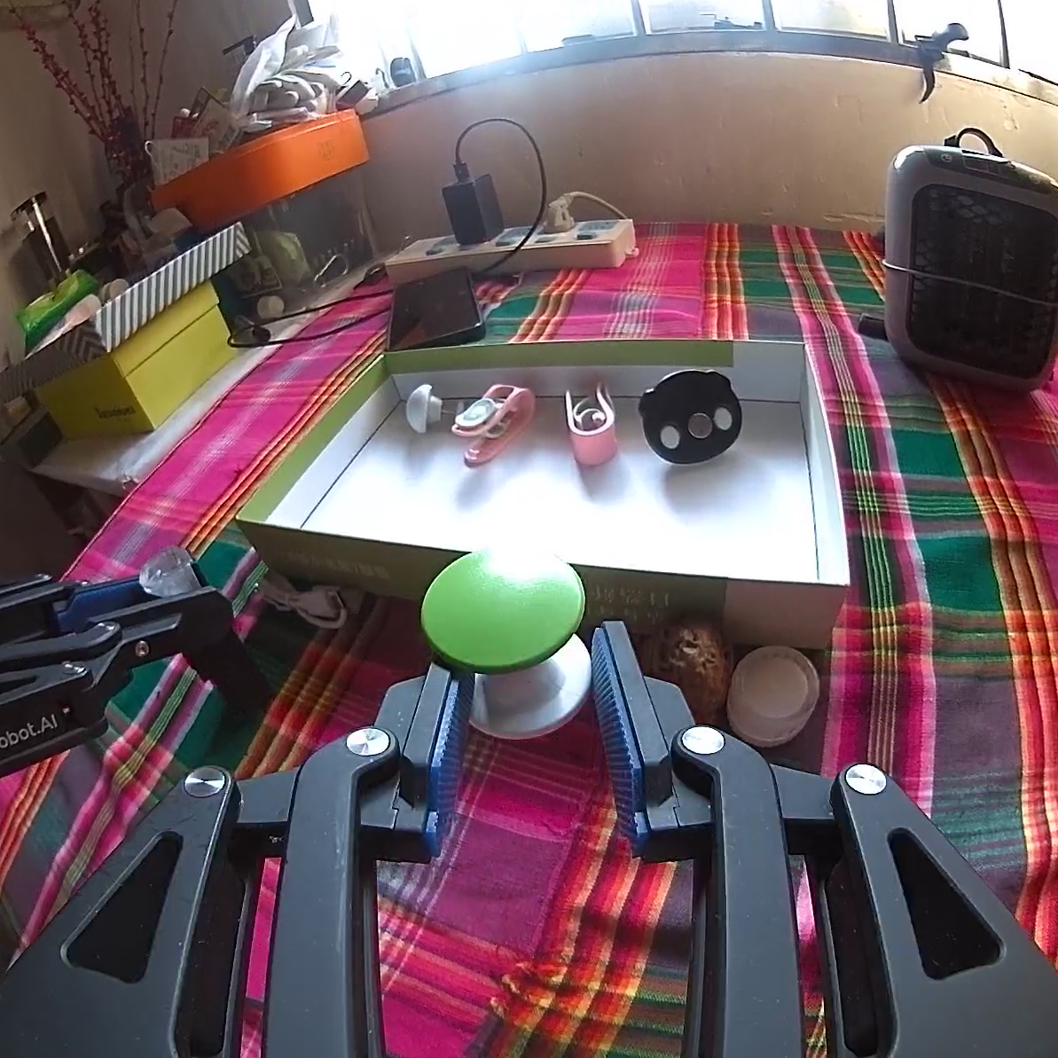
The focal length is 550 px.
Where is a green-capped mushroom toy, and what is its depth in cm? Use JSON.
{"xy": [504, 615], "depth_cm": 10.3}
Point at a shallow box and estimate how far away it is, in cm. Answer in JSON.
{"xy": [740, 539], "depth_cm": 20.1}
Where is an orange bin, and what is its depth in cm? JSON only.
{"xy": [282, 163], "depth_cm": 46.2}
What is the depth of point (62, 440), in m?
0.523
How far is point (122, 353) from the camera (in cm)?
38.1
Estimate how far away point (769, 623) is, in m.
0.154
